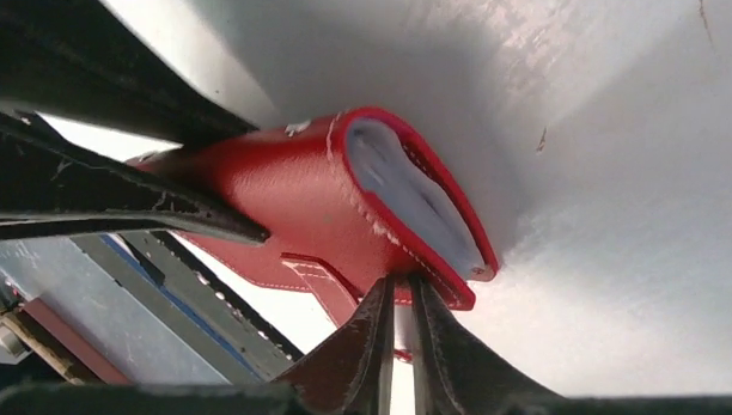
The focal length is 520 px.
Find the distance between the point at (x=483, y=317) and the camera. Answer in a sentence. It's roughly 17.3 centimeters from the lens.
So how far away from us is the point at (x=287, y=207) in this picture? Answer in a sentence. It's roughly 13.5 centimeters from the lens.
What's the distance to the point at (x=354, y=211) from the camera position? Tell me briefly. Looks like 12.3 centimeters.
